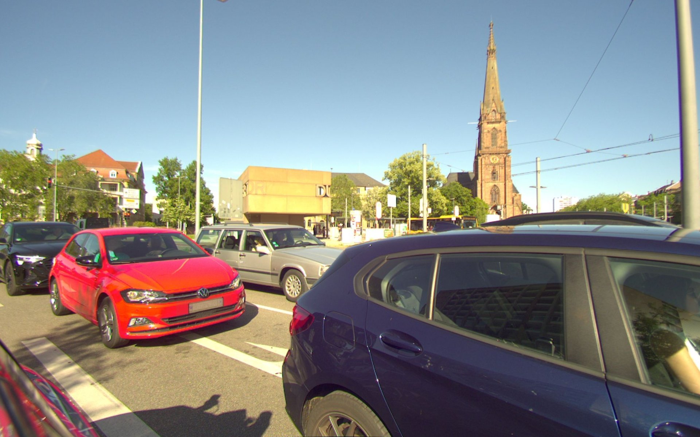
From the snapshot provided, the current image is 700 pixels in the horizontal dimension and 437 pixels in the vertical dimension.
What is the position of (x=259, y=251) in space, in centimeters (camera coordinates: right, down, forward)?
(-190, 74, 804)

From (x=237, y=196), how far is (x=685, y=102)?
13.8 metres

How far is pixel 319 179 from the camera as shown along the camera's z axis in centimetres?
4045

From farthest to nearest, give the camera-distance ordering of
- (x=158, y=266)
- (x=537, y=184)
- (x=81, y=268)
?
(x=537, y=184) > (x=81, y=268) > (x=158, y=266)

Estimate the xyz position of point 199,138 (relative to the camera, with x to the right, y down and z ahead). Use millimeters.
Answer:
(-6516, -3452, 16379)

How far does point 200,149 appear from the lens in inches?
645

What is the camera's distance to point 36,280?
25.2 ft

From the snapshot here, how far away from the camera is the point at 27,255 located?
770 centimetres

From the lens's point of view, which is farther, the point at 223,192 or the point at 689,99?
the point at 223,192

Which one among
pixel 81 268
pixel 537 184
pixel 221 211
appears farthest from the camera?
pixel 537 184

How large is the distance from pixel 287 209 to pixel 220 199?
24.5 m

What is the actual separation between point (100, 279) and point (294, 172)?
116ft

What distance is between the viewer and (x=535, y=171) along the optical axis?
30238 mm

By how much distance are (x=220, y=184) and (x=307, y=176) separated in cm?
2558

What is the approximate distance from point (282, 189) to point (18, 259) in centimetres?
3146

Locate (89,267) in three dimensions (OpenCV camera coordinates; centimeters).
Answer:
(-345, 65, 490)

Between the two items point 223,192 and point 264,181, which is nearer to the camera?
point 223,192

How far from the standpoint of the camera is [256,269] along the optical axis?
288 inches

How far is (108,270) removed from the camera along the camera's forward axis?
14.8ft

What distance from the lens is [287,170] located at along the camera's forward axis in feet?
128

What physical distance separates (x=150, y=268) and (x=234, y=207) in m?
10.8

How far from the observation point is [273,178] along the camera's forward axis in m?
38.5
